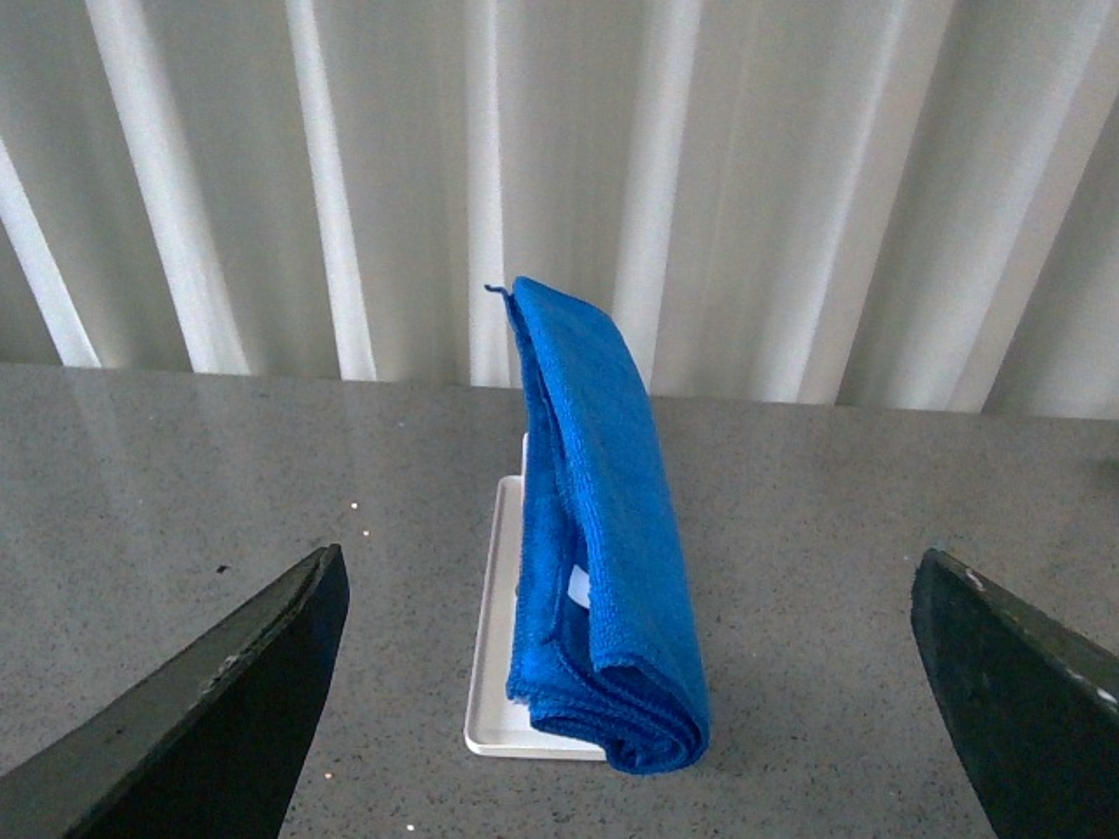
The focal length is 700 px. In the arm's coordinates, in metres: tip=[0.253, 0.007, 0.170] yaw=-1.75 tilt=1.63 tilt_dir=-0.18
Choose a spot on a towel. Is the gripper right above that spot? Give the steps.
Towel: at (604, 544)
Spot straight below the gripper: below the image
Gap right in the image ~ 0.014 m
Gap up in the image ~ 0.155 m
Image right, in the arm's axes = (cos(yaw), sin(yaw)) = (cos(-1.75), sin(-1.75)) = (-0.178, -0.984)
Image up, in the arm's axes = (-sin(yaw), cos(yaw)) = (0.984, -0.178)
Move = gap right * image right + gap up * image up = 0.014 * (-0.178, -0.984) + 0.155 * (0.984, -0.178) = (0.150, -0.041) m
New position = tip + move = (0.253, 0.007) + (0.150, -0.041) = (0.403, -0.034) m
Length of the move = sqrt(0.150**2 + (-0.041)**2) = 0.156 m
Lined up (within 0.02 m)? 0.156 >= 0.02, so no
